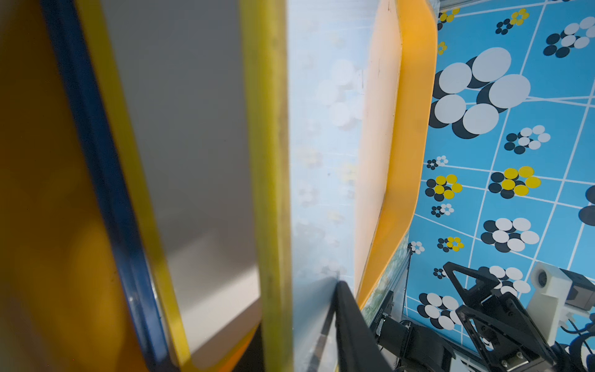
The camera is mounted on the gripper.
[request] What 3D move, in the hand's own frame, puts the fingertips on the blue strip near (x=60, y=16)?
A. right by 7 centimeters, up by 10 centimeters and forward by 1 centimeter B. right by 7 centimeters, down by 10 centimeters and forward by 1 centimeter C. left by 7 centimeters, up by 10 centimeters and forward by 1 centimeter D. left by 7 centimeters, down by 10 centimeters and forward by 1 centimeter
[reply] C.
